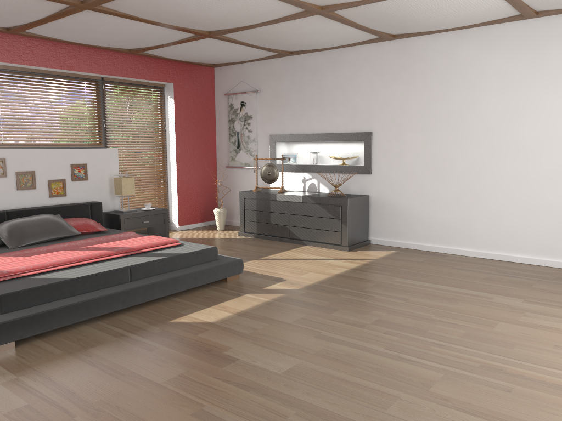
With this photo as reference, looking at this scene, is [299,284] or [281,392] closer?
[281,392]

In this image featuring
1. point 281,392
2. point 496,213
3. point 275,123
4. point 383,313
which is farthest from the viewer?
point 275,123

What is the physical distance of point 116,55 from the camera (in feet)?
20.1

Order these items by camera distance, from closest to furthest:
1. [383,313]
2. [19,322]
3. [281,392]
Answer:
1. [281,392]
2. [19,322]
3. [383,313]

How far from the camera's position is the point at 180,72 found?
22.7 ft

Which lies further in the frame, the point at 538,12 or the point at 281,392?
the point at 538,12

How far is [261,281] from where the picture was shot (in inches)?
172

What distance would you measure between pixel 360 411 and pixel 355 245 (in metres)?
3.58

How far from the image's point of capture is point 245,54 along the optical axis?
19.8 feet

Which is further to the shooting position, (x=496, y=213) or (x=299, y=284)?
(x=496, y=213)

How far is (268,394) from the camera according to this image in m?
2.36

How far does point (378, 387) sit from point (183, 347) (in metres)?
1.19

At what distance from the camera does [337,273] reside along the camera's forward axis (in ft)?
15.2

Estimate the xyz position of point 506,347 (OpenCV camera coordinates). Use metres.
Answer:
(1.35, 0.82, 2.90)

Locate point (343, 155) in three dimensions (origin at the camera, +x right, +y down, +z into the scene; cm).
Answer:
(83, -73, 645)

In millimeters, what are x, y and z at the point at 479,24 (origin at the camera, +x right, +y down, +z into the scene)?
(1922, -1805, 4715)

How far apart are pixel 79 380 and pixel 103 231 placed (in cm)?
293

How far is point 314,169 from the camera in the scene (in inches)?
253

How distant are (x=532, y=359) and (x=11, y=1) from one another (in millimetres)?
4461

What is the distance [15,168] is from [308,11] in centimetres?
345

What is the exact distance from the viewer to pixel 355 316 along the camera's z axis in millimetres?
3445

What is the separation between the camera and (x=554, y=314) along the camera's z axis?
11.3 ft

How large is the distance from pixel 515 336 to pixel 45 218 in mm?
4211
